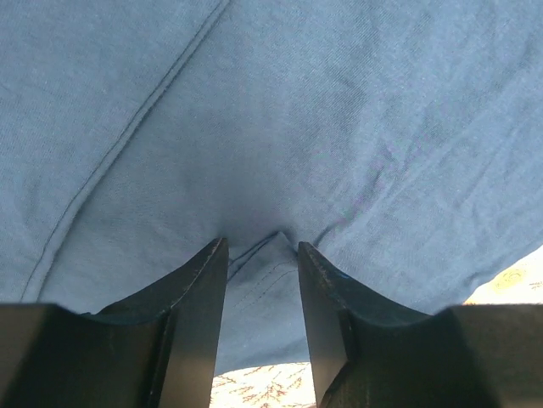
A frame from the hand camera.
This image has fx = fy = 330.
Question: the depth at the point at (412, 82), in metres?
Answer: 0.119

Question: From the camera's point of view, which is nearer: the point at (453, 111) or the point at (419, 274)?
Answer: point at (453, 111)

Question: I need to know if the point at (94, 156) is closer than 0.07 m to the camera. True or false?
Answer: false

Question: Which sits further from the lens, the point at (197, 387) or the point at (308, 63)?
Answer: point at (308, 63)

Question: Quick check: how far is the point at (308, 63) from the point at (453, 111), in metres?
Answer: 0.062

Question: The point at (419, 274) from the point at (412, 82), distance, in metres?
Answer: 0.109

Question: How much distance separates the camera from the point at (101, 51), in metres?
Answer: 0.099

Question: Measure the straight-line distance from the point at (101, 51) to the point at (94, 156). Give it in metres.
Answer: 0.036

